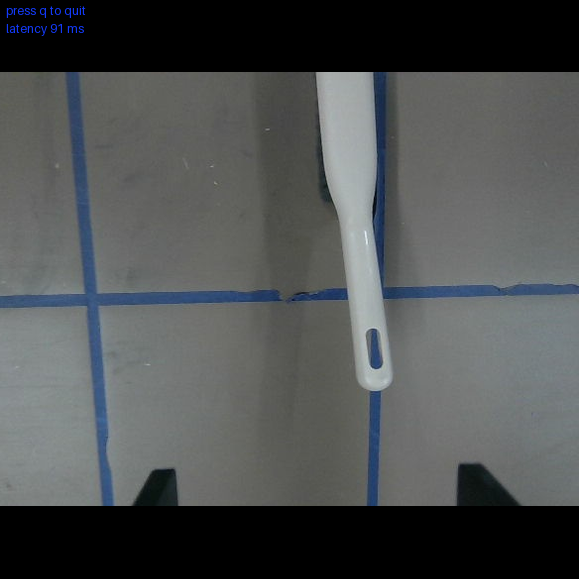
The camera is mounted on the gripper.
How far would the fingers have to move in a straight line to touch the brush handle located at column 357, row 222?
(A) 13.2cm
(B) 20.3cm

B

